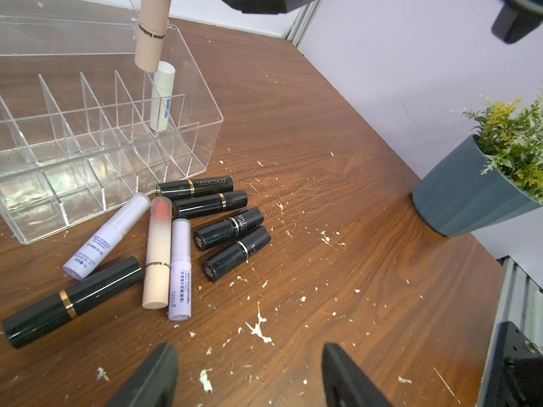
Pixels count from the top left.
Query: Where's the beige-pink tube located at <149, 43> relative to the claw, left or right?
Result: Left, judging by the image.
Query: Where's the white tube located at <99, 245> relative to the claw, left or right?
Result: Left, judging by the image.
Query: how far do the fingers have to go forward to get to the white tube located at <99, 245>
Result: 3.6 in ahead.
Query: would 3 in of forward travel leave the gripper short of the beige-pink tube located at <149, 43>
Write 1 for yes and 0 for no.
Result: 1
